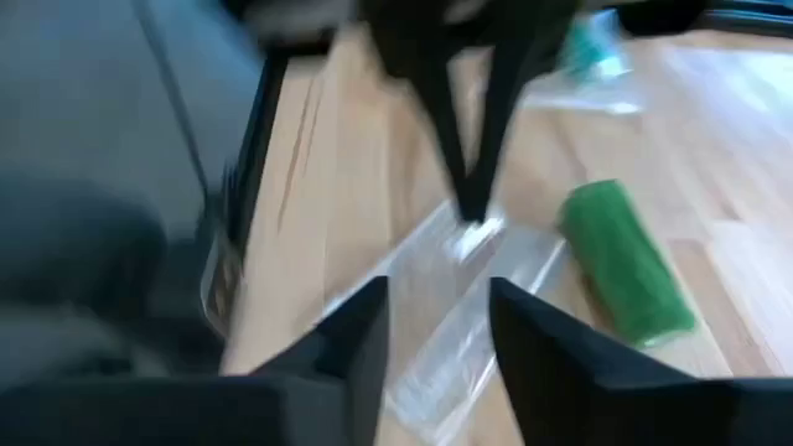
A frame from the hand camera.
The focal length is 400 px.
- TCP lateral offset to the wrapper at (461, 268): 30 millimetres to the right
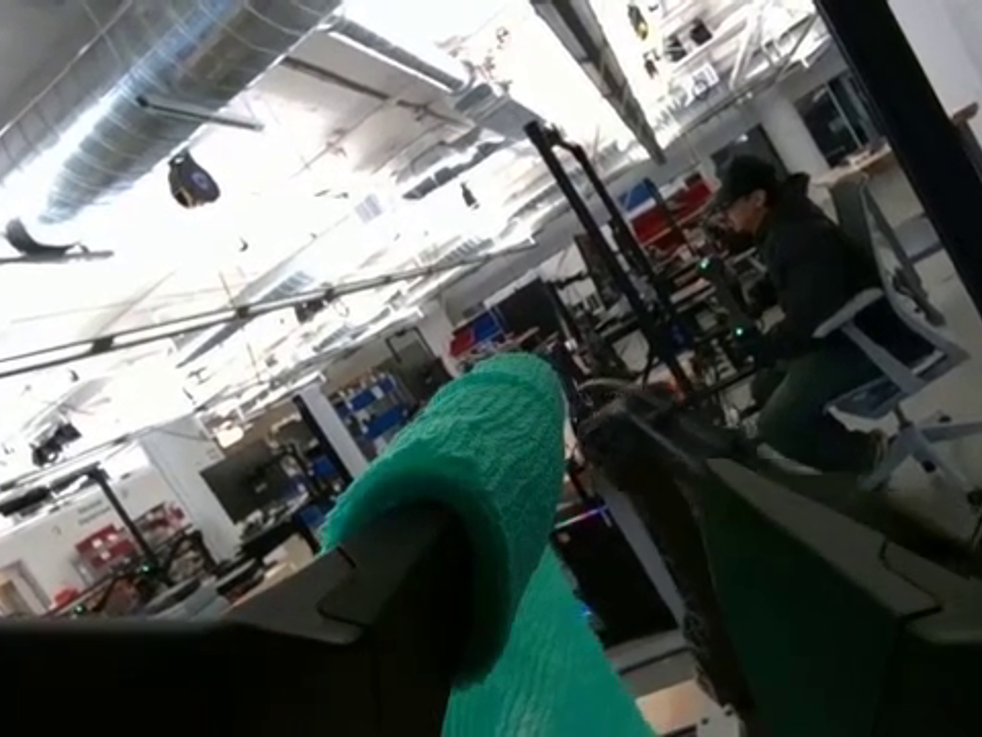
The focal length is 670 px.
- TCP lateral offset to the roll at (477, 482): 17 millimetres to the left
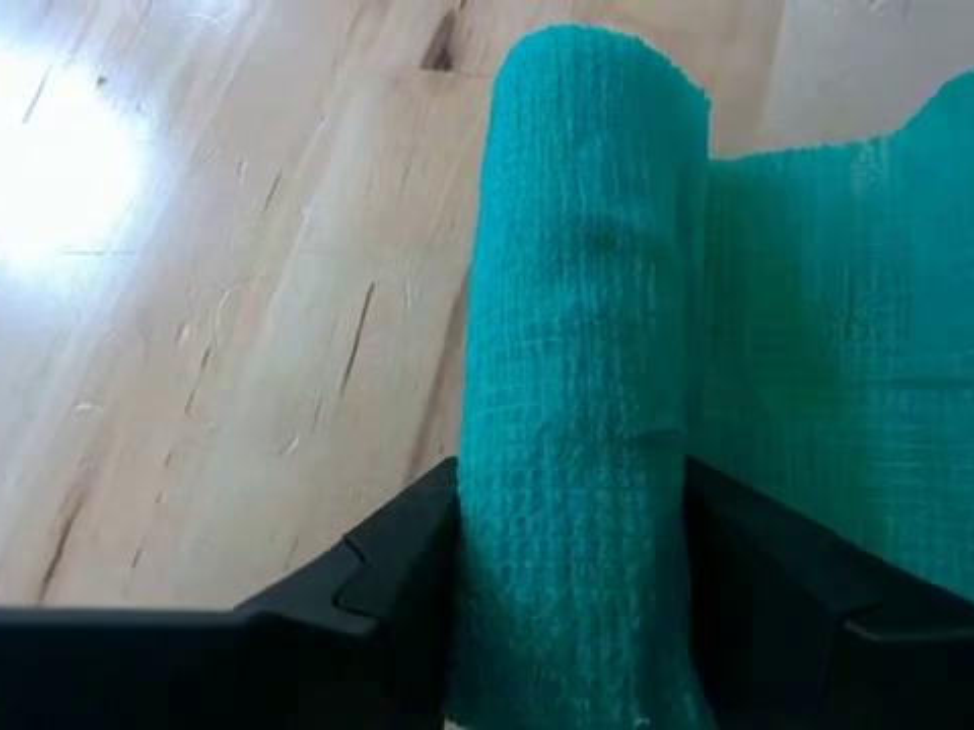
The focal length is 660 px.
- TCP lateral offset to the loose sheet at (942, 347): 62 millimetres to the right
